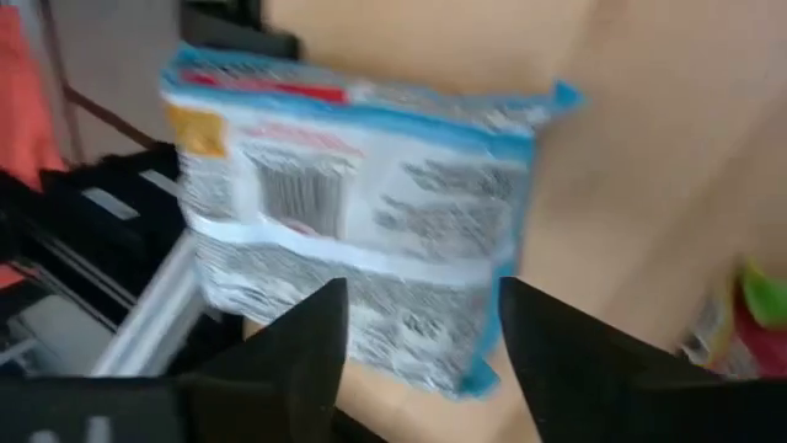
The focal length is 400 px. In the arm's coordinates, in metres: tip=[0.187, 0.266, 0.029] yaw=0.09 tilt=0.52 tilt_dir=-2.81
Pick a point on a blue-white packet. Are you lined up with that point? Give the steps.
Blue-white packet: pixel (357, 234)
Going straight down, the gripper lands at: (444, 273)
Gap right in the image ~ -0.026 m
Gap up in the image ~ 0.008 m
Image right, in the arm's axes = (cos(yaw), sin(yaw)) = (cos(0.09), sin(0.09)) = (0.996, 0.090)
Image up, in the arm's axes = (-sin(yaw), cos(yaw)) = (-0.090, 0.996)
Move = gap right * image right + gap up * image up = -0.026 * (0.996, 0.090) + 0.008 * (-0.090, 0.996) = (-0.027, 0.006) m
Target = tip + move = (0.187, 0.266) + (-0.027, 0.006) = (0.160, 0.272) m
Length of the move = sqrt((-0.027)**2 + 0.006**2) = 0.028 m
Lined up (within 0.02 m)? 0.028 >= 0.02, so no
